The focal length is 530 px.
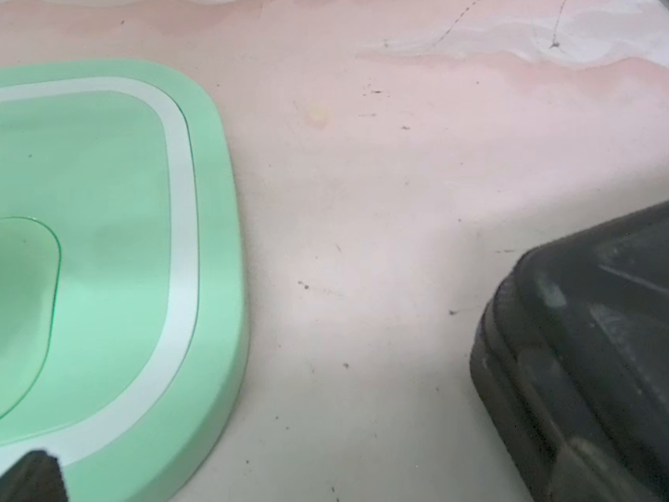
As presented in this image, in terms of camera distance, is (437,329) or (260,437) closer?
(260,437)

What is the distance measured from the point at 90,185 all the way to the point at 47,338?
0.06 m

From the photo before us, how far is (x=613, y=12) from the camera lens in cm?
31.3

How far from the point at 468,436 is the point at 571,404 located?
0.183ft

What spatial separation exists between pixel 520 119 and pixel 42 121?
0.727ft

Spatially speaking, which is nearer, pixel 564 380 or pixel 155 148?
pixel 564 380

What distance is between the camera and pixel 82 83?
0.23 meters

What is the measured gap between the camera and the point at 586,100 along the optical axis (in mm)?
271

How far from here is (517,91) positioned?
272 millimetres

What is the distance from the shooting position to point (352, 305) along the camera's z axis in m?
0.20

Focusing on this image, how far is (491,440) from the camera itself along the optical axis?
181mm

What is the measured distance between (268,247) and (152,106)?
78mm

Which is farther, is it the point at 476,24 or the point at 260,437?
the point at 476,24

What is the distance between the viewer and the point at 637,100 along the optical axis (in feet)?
0.89

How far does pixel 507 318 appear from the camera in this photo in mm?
150

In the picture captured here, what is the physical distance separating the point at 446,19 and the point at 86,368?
0.26m

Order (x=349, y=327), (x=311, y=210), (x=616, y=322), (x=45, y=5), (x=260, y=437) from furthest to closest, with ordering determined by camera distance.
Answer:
(x=45, y=5) > (x=311, y=210) > (x=349, y=327) > (x=260, y=437) > (x=616, y=322)

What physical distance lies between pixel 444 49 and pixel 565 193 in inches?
4.11

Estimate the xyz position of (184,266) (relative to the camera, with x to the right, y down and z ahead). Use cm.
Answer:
(-5.3, 0.4, 18.3)

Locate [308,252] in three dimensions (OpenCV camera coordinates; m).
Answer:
(-0.011, -0.001, 0.214)

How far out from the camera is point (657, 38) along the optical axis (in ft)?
0.98

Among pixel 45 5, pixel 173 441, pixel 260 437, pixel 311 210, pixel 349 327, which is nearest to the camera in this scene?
pixel 173 441

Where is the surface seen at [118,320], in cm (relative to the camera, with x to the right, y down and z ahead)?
(-7.1, 2.0, 17.4)
